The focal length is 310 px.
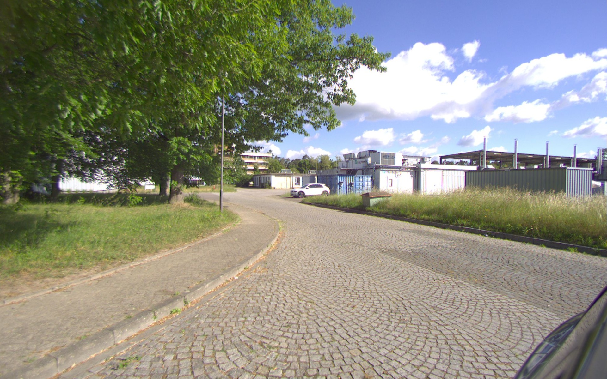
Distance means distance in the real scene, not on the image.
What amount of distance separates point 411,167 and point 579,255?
34.8 metres

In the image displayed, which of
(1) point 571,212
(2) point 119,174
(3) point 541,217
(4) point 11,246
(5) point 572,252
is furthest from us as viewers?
(2) point 119,174

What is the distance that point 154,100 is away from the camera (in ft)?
16.4

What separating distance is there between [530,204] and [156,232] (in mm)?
13046

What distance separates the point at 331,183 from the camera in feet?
126

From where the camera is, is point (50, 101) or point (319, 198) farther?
point (319, 198)

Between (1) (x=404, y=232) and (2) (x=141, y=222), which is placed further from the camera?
(1) (x=404, y=232)

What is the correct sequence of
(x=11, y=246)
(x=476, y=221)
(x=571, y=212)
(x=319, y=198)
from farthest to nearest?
1. (x=319, y=198)
2. (x=476, y=221)
3. (x=571, y=212)
4. (x=11, y=246)

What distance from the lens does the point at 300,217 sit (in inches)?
565

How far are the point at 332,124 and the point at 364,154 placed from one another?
27.1 meters

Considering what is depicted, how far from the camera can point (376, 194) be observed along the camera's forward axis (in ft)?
60.3

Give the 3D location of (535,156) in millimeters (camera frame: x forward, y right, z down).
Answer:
(56925, 42741, -5119)

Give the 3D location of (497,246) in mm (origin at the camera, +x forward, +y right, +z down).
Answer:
(7714, 4865, 1446)

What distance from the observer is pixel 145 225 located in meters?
8.28

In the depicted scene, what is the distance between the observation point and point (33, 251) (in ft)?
16.0

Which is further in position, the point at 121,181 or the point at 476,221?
the point at 121,181

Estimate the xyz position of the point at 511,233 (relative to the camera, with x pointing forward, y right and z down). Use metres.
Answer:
(10.26, 6.94, 1.50)

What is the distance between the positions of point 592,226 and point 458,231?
3.46 metres

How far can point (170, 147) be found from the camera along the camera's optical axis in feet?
47.4

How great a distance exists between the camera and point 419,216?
47.0ft

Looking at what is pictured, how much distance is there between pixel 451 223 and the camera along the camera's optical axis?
12.6 meters

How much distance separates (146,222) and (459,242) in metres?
8.41

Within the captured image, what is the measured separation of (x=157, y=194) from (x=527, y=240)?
25.0 meters
